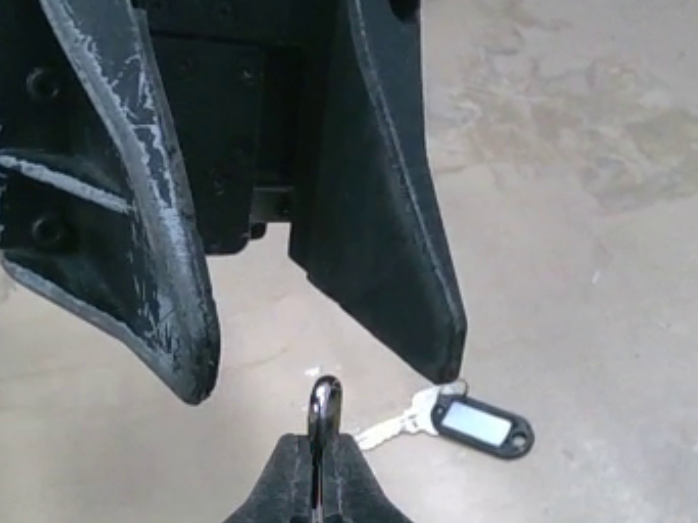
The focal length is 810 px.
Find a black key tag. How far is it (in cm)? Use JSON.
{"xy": [470, 423], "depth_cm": 36.8}
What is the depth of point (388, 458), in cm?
37.0
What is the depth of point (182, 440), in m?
0.408
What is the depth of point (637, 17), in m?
0.537
